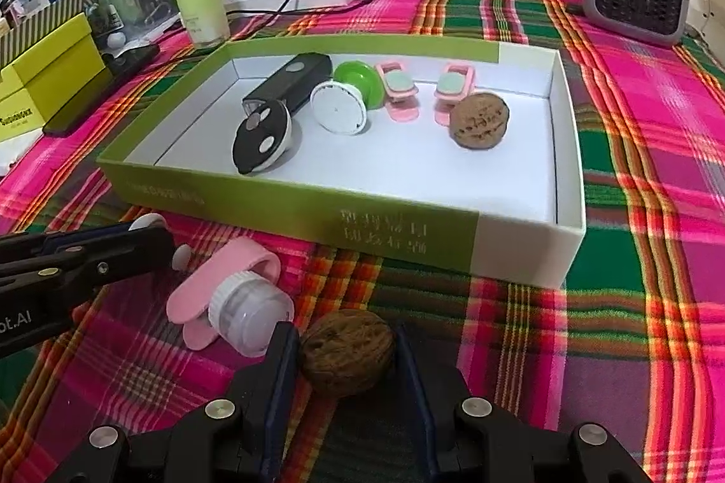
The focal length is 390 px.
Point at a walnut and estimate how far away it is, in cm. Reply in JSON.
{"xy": [347, 349], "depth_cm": 10.8}
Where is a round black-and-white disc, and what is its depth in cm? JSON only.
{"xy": [262, 140], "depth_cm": 19.9}
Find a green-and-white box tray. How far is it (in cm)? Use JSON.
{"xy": [460, 226], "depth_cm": 12.8}
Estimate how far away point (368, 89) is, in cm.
21.3
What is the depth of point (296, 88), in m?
0.228
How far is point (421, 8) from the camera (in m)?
0.357
